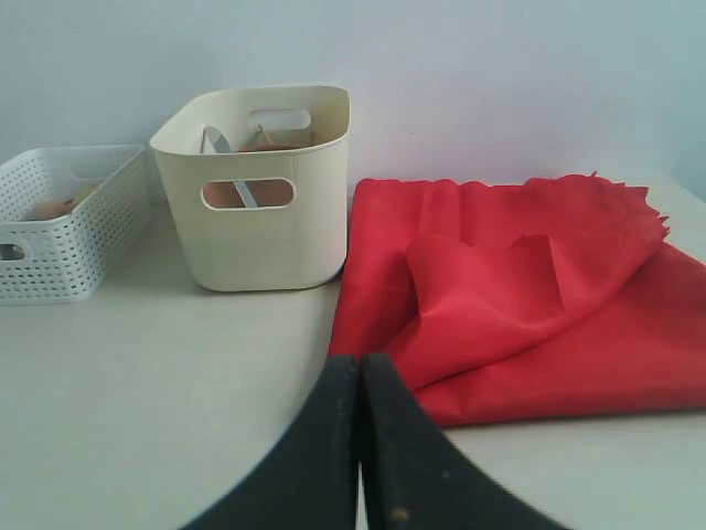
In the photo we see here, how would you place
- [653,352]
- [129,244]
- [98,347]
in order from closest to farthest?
[653,352] → [98,347] → [129,244]

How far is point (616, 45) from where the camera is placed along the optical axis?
2.047 ft

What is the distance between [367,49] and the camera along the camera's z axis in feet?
2.07

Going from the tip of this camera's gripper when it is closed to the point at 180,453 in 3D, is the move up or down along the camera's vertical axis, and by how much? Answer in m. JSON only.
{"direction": "down", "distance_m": 0.102}

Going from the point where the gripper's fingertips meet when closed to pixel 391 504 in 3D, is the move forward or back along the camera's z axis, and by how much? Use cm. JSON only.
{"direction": "back", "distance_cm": 5.5}

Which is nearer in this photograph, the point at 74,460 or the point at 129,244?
the point at 74,460

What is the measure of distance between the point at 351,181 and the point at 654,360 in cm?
42.6

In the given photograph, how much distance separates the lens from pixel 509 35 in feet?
2.04

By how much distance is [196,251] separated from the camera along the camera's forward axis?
1.634 feet

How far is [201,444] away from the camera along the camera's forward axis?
0.36m

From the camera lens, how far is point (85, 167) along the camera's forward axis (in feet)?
2.21

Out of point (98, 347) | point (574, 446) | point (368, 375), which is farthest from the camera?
point (98, 347)

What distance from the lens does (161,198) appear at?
72.8 cm

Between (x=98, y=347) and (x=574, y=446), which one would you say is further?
(x=98, y=347)

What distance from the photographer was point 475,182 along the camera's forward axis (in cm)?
68.5

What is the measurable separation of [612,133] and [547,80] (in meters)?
0.11

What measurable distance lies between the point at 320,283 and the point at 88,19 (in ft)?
1.33

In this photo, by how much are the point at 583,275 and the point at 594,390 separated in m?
0.13

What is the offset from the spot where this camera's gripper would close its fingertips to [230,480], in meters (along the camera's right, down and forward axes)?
(-0.075, 0.110, 0.213)

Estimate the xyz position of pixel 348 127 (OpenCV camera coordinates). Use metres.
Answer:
(-0.002, -0.104, 0.485)

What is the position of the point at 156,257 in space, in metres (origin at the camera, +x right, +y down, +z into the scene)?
(-0.212, 0.016, 0.593)

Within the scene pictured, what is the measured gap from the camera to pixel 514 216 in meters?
0.60

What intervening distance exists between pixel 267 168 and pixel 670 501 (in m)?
0.35

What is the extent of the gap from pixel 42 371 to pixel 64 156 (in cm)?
33.3

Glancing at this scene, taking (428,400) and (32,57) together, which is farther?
(32,57)

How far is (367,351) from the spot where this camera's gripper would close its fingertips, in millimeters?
299

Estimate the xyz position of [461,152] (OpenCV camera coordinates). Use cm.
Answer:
(14.2, -11.6, 69.4)
